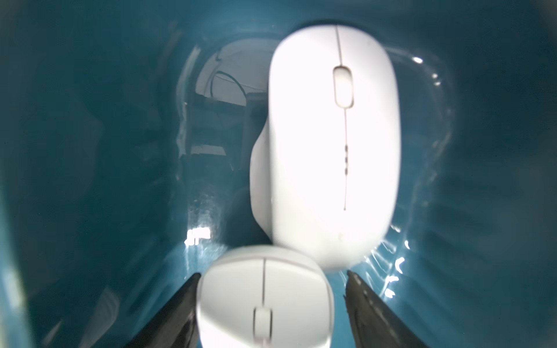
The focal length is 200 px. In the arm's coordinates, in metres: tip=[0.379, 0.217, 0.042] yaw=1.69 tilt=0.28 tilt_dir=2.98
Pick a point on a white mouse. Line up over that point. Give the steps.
White mouse: pixel (333, 94)
Spot straight below the gripper: (275, 283)
Gap right in the picture ≈ 0.023 m
Gap up in the picture ≈ 0.082 m
Picture right, in the arm's axes = (cos(yaw), sin(yaw)) = (cos(1.69), sin(1.69)) = (-0.119, 0.993)
Picture up, in the arm's axes = (-sin(yaw), cos(yaw)) = (-0.993, -0.119)
Move = gap right * picture right + gap up * picture up = 0.023 * (-0.119, 0.993) + 0.082 * (-0.993, -0.119) = (-0.084, 0.013) m
Goal = tip + move = (0.379, 0.217) + (-0.084, 0.013) = (0.295, 0.230) m
Length of the move = sqrt((-0.084)^2 + 0.013^2) = 0.085 m
Lined up already (within 0.02 m)? 0.085 >= 0.02, so no
